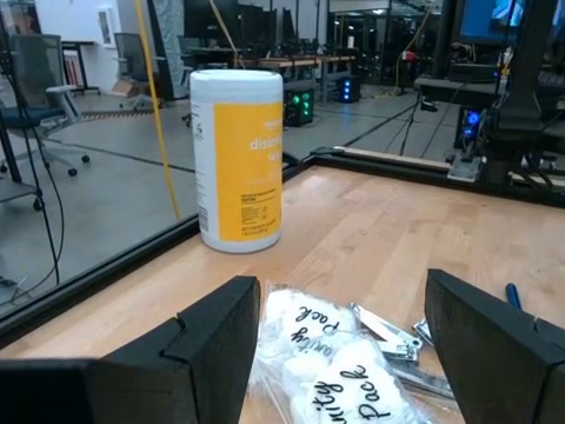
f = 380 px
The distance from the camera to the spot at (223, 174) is 45 centimetres.
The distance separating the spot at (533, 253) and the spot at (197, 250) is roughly 45 centimetres.
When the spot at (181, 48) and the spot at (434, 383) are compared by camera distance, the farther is the spot at (181, 48).
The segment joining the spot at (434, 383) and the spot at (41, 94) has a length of 345 centimetres.
